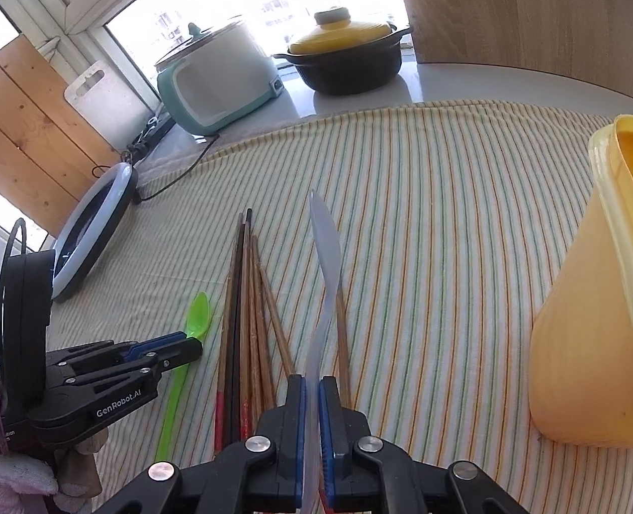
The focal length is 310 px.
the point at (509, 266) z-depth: 187 millimeters
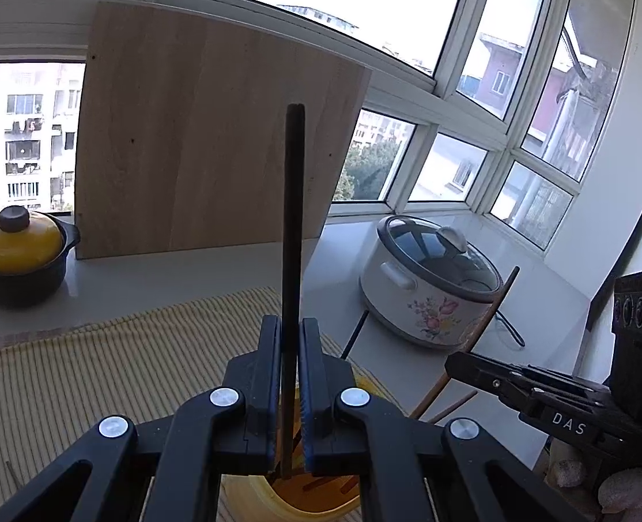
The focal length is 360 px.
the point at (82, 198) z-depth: 444 millimeters
